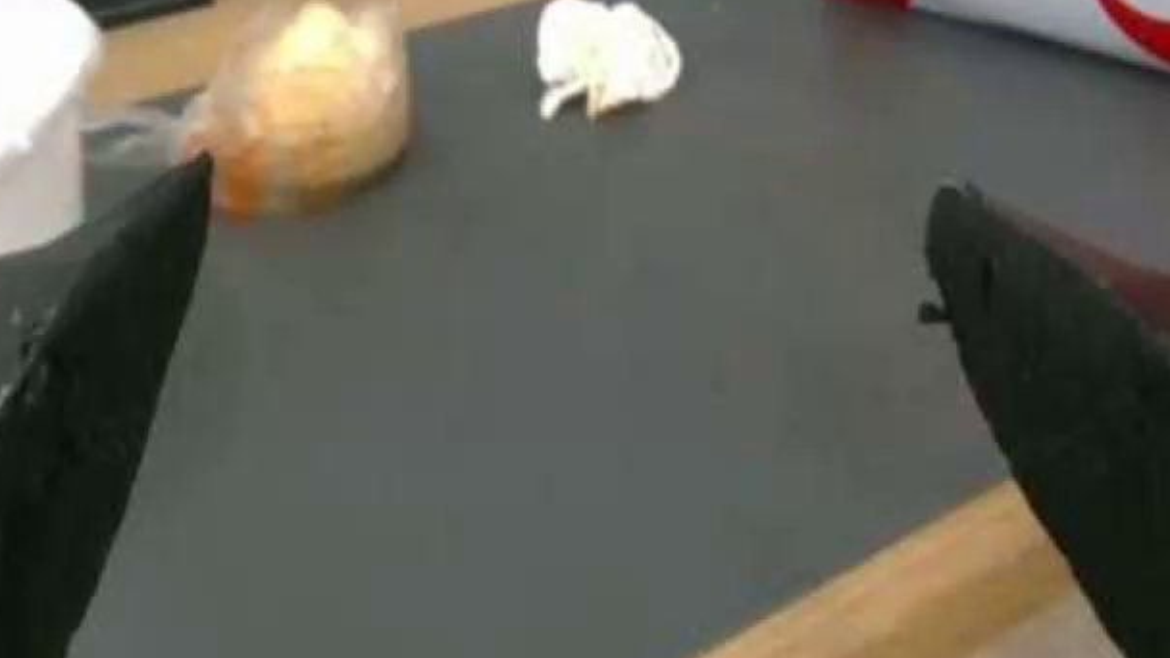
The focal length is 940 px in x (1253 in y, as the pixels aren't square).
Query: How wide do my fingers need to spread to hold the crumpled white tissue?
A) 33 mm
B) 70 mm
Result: B)
